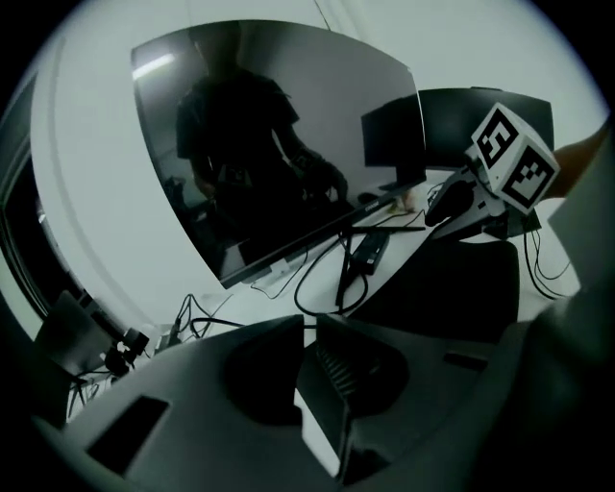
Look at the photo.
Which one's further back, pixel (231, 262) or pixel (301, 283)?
That would be pixel (301, 283).

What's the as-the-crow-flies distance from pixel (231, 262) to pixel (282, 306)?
Looks like 141 mm.

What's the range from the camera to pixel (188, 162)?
Its depth is about 127 mm.

